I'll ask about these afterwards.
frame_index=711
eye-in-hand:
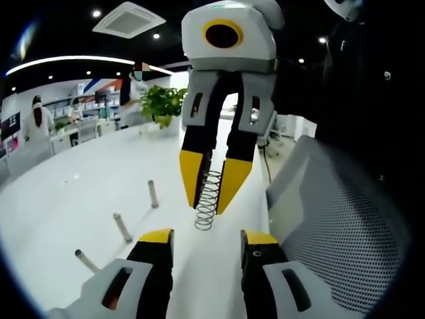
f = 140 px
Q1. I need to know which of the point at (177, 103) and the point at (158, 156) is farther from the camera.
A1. The point at (177, 103).

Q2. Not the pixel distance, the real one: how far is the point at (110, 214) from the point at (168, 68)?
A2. Approx. 5.537 metres.

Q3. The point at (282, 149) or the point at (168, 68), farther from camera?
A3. The point at (168, 68).

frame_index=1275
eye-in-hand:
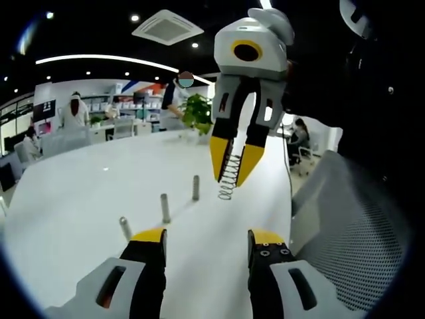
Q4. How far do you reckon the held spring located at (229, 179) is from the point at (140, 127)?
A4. Approx. 3.241 metres.

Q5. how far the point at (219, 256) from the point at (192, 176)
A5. Approx. 0.283 metres.

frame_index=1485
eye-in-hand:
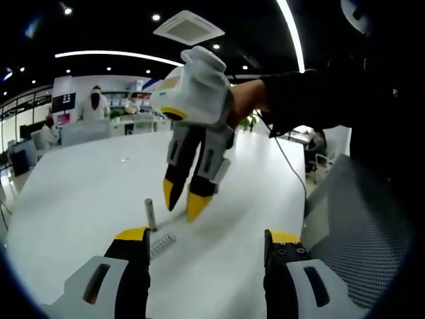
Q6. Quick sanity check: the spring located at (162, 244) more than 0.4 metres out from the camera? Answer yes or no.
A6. No.

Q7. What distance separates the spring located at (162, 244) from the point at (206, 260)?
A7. Approx. 0.068 metres.

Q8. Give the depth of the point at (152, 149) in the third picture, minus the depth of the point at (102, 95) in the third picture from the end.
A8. -1.922 metres.

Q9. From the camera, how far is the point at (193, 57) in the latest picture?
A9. Approx. 0.097 metres.

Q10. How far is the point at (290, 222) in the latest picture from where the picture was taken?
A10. Approx. 0.245 metres.

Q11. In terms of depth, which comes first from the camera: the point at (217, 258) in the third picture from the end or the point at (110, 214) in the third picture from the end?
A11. The point at (217, 258) in the third picture from the end.

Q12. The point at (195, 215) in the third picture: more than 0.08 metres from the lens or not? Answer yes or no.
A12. Yes.

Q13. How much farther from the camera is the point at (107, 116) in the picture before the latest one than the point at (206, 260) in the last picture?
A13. 2.670 metres.

